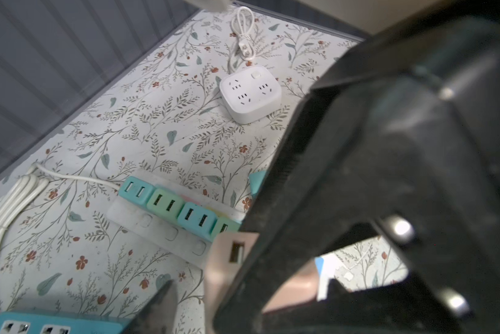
(1) In a horizontally mirrored copy of this shot, the blue power strip near x=89, y=332 sits on which side of the white socket block near x=249, y=88, left or right?
a. right b. left
Solution: a
(2) Measuring horizontal pixel position from the image's left edge, is the white socket block near x=249, y=88 farther from that edge than the blue power strip near x=89, y=332?
a. no b. yes
Solution: b
(3) Moving straight at a fixed speed, which of the white socket block near x=249, y=88 or the blue power strip near x=89, y=332 would take the camera fewer seconds to touch?
a. the white socket block b. the blue power strip
Solution: b
(4) Adding atmospheric haze in post, where far objects fade toward gray, which of the blue power strip near x=89, y=332 or the white socket block near x=249, y=88 would keep more of its original color?
a. the blue power strip b. the white socket block
Solution: a
